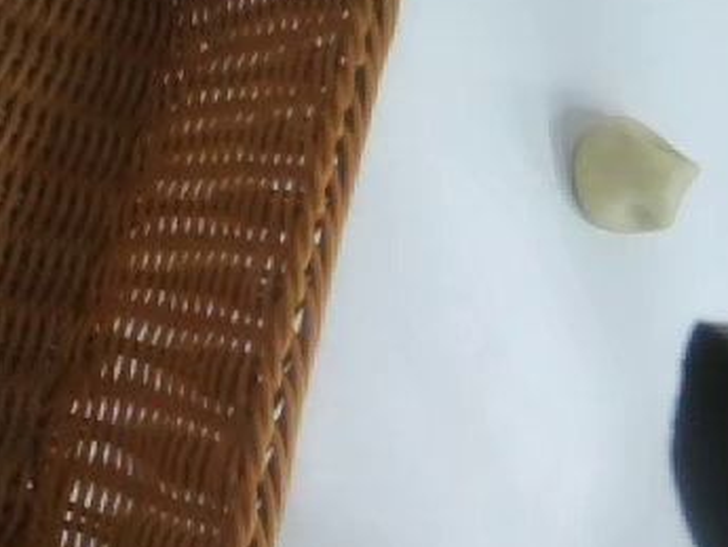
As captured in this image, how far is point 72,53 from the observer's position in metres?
0.336

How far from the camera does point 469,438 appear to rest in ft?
1.518

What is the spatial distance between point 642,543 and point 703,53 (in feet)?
0.854

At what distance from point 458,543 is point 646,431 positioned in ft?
0.457

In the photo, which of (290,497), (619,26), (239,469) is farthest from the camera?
(619,26)

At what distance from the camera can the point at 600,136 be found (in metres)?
0.512

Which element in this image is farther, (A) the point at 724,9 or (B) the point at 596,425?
(A) the point at 724,9

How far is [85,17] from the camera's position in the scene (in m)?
0.337

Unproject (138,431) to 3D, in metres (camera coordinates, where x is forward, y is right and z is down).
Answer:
(0.315, -0.064, 0.045)

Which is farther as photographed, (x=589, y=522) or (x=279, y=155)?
(x=589, y=522)

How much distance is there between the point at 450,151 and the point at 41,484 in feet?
0.713

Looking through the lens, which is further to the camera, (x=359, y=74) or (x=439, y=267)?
(x=439, y=267)

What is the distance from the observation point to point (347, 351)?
418mm

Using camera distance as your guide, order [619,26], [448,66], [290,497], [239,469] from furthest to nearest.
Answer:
[619,26] → [448,66] → [290,497] → [239,469]

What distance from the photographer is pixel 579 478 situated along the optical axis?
0.511m

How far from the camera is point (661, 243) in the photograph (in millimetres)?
563

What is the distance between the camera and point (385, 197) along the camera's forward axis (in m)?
0.433

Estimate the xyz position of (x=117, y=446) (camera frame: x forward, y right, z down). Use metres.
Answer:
(0.320, -0.072, 0.050)

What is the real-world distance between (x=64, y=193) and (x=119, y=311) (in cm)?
4.0

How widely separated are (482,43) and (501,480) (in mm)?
188

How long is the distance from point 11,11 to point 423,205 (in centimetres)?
18.8

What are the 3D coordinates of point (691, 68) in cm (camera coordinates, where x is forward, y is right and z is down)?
(58.8, 17.6, -11.1)

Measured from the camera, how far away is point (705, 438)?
0.119 meters
